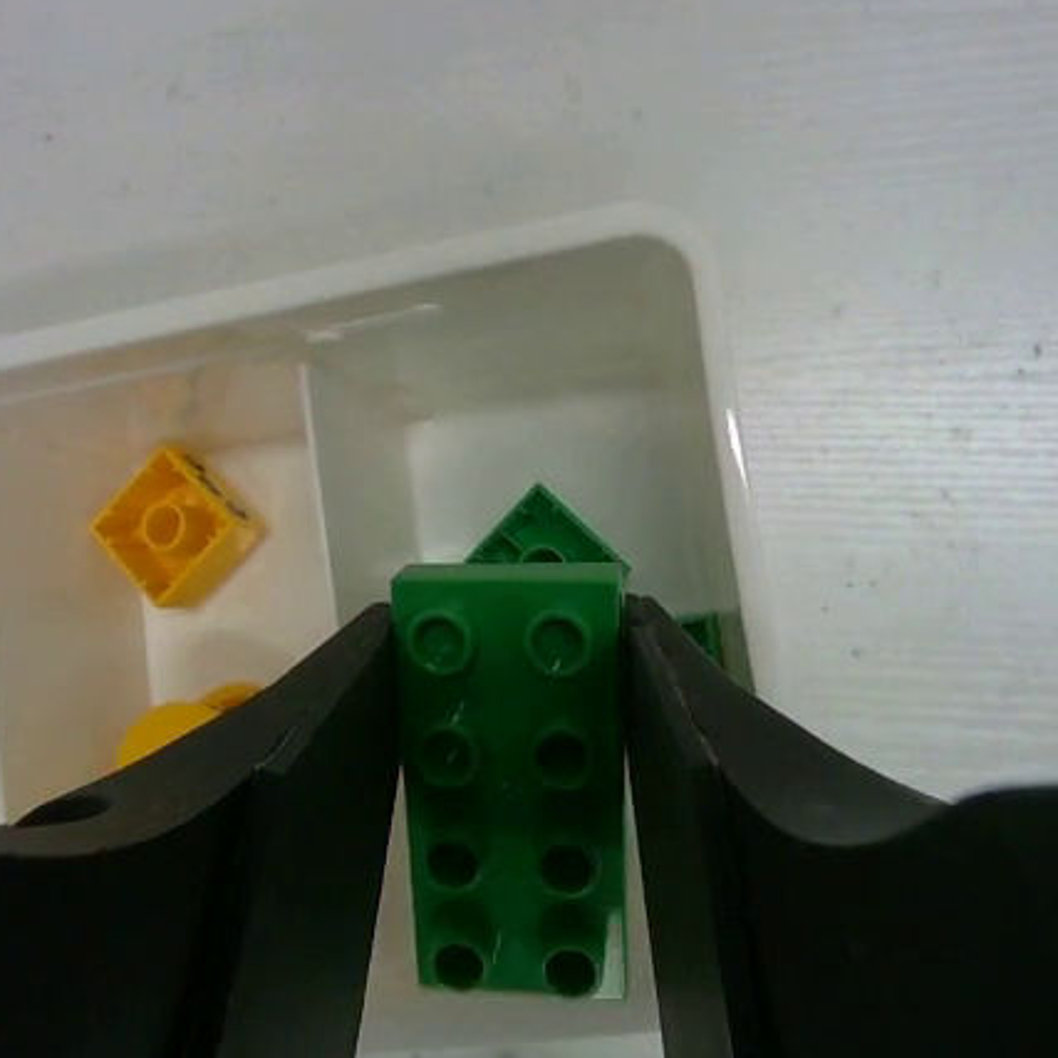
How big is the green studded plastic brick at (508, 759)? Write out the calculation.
Real size ≈ 6.0 cm
Endpoints: (506, 566), (511, 990)
Apparent size = √((511 − 506)² + (990 − 566)²) = 424 px
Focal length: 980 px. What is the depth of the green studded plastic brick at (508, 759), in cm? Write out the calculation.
Depth = focal length × real size / apparent size = 980 × 6.0 / 424 = 13.9 cm
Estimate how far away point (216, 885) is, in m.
0.072
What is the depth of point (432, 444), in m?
0.274
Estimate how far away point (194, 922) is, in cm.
6.7
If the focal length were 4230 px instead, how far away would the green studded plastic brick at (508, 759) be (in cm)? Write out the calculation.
Depth = focal length × real size / apparent size = 4230 × 6.0 / 424 = 59.9 cm
